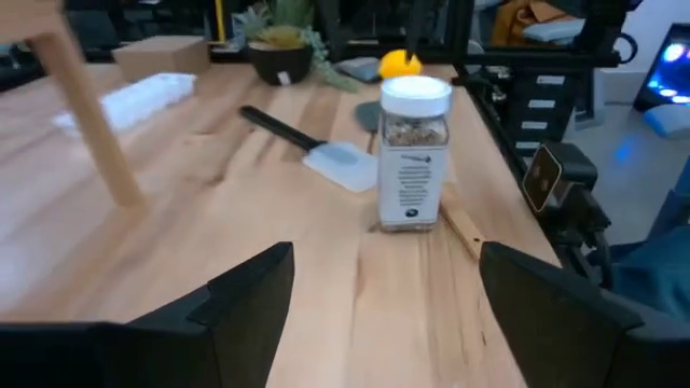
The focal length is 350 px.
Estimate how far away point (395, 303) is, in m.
0.216
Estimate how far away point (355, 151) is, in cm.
35.8
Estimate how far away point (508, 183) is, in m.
0.315
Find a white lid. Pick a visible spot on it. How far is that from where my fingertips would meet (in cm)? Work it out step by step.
Where the fingertips would meet: at (380, 258), depth ≈ 11.0 cm
White lid: at (415, 95), depth ≈ 20.5 cm
Ahead = object depth - fingertip depth = 20.5 - 11.0 = 9.5 cm
Right of the fingertips ≈ 2.9 cm
Down from the fingertips ≈ -7.9 cm
Straight-line distance = √(ahead² + right² + down²) = √(9.5² + 2.9² + (-7.9)²) = 12.7 cm
